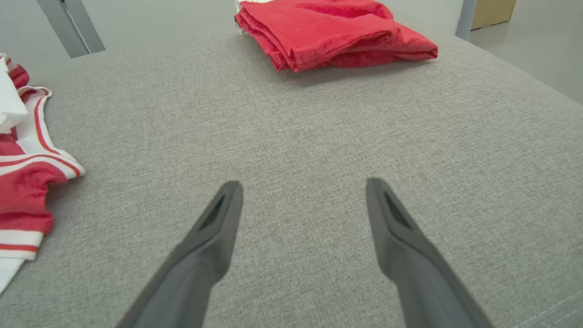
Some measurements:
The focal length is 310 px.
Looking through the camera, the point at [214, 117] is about 252 mm away.
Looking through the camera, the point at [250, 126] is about 242 mm away.
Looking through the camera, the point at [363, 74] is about 290 mm away.
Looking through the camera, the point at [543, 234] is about 173 mm away.
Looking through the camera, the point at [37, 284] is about 165 mm away.
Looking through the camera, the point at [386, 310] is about 151 mm away.
